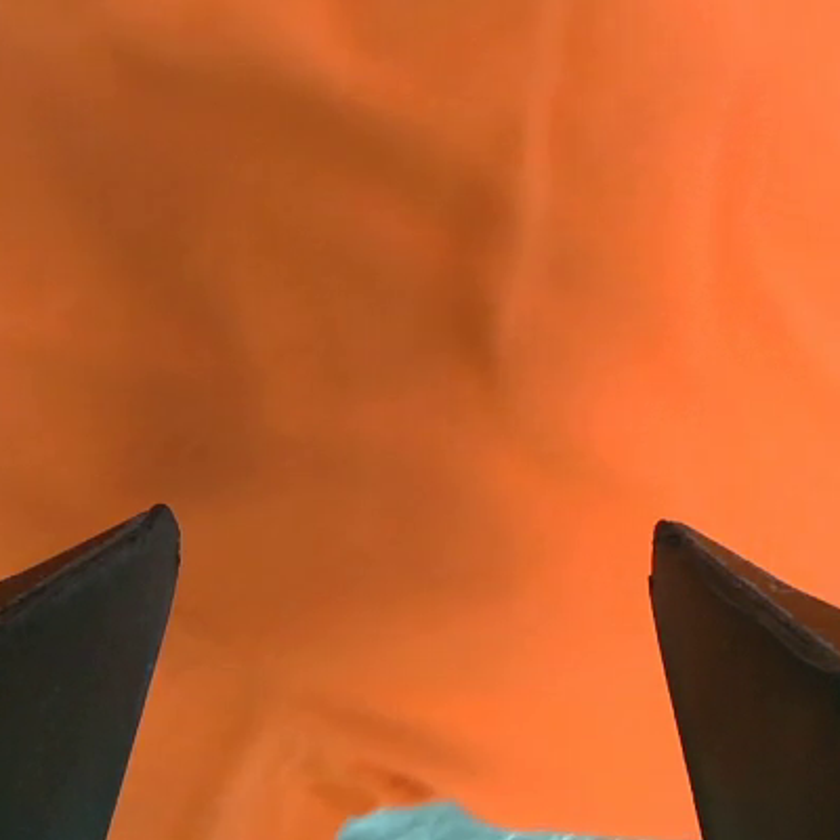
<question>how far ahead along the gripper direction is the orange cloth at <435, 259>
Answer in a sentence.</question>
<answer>The remaining forward travel before the fingers are even with the orange cloth at <435, 259> is 3.4 in.</answer>
